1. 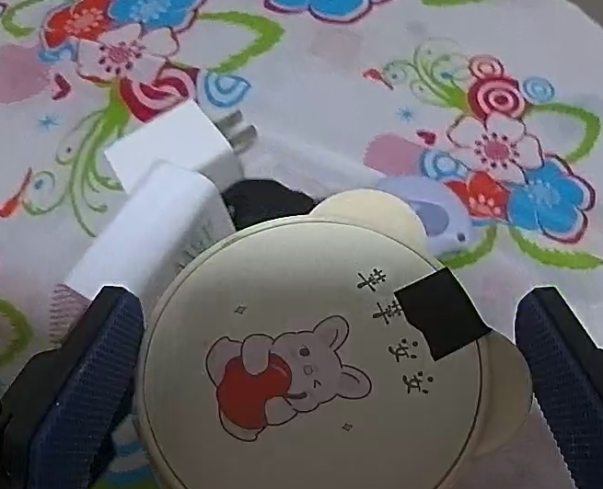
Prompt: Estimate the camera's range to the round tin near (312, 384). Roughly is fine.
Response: Roughly 11 centimeters.

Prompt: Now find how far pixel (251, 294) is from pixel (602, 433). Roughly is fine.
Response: Roughly 8 centimeters.

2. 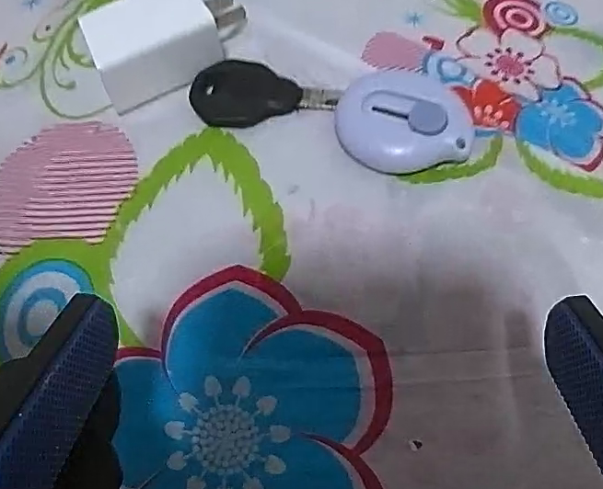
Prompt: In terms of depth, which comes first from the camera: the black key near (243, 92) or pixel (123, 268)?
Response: Pixel (123, 268).

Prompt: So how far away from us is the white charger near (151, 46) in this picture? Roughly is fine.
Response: Roughly 18 centimeters.

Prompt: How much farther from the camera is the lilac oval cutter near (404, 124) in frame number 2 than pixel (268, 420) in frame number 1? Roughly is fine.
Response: 6 centimeters.

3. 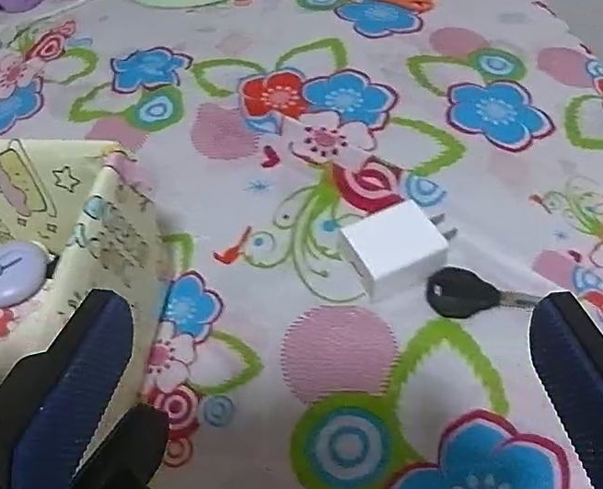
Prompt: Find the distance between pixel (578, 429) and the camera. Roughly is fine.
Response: Roughly 9 centimeters.

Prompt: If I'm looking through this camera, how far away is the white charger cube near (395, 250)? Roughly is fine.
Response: Roughly 29 centimeters.

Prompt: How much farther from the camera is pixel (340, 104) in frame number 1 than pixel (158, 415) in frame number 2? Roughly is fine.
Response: 11 centimeters.

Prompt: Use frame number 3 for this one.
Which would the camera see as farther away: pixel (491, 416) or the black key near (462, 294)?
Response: The black key near (462, 294).

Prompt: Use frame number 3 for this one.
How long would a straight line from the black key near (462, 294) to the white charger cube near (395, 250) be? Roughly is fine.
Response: Roughly 4 centimeters.

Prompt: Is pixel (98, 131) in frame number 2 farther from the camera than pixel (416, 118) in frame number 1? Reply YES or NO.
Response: NO.

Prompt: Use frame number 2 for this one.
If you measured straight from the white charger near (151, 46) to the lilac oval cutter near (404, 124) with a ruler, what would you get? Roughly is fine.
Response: Roughly 9 centimeters.

